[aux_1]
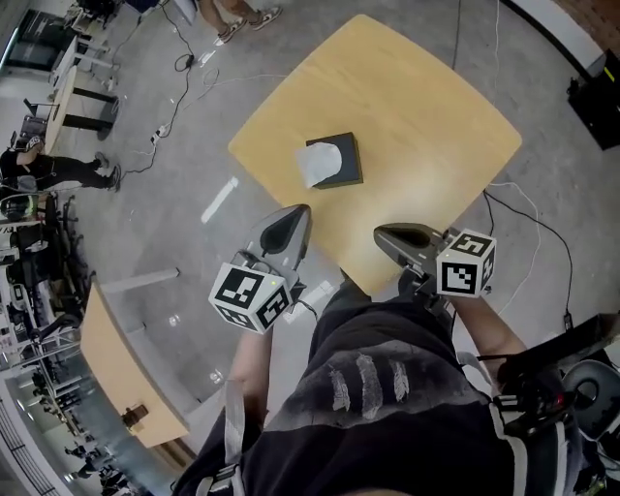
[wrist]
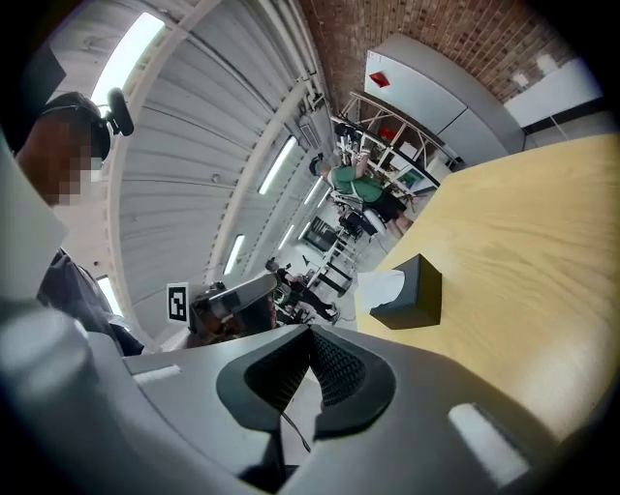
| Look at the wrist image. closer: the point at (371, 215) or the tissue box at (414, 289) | tissue box at (414, 289) |
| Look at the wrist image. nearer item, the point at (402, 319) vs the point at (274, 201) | point at (402, 319) |
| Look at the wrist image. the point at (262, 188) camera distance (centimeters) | 251 |
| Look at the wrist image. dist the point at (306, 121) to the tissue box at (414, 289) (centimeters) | 341 |
